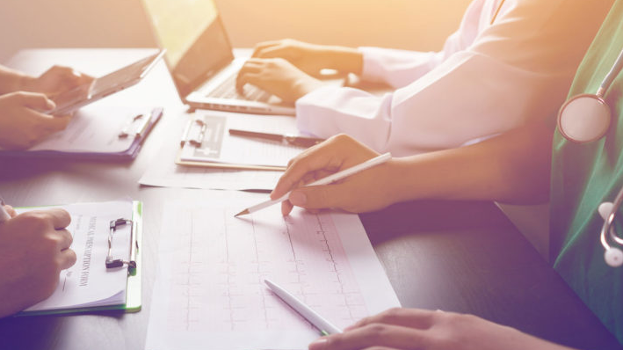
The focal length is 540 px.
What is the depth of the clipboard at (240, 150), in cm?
95.3
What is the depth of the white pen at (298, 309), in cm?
53.1
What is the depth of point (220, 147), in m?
0.841
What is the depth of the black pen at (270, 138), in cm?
98.4
